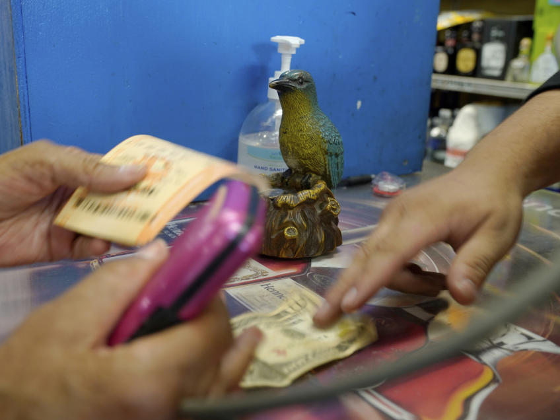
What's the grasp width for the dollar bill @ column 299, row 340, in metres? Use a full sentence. The dollar bill @ column 299, row 340 is roughly 0.059 metres across.
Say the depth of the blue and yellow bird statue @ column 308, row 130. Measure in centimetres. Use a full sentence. Seen from the camera, the blue and yellow bird statue @ column 308, row 130 lies at a depth of 76.4 centimetres.
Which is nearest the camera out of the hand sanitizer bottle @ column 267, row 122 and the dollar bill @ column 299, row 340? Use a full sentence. The nearer to the camera, of the hand sanitizer bottle @ column 267, row 122 and the dollar bill @ column 299, row 340, is the dollar bill.
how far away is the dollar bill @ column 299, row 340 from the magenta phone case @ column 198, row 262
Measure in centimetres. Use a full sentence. Going straight from the magenta phone case @ column 198, row 262 to the dollar bill @ column 299, row 340 covers 16.7 centimetres.
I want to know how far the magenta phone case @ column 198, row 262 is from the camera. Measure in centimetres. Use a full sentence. The distance from the camera to the magenta phone case @ column 198, row 262 is 46.9 centimetres.
